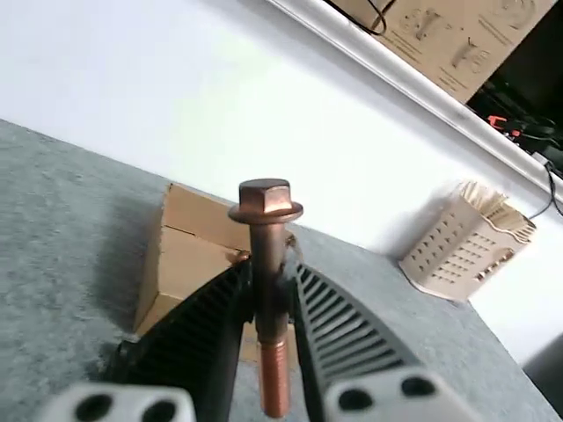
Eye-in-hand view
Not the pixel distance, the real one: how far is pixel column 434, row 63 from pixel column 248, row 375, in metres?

0.472

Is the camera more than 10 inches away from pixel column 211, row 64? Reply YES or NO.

YES

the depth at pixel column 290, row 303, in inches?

4.6

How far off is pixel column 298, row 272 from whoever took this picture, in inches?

4.7

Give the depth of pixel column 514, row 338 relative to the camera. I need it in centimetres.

103.1

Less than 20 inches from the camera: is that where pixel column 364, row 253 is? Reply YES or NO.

NO

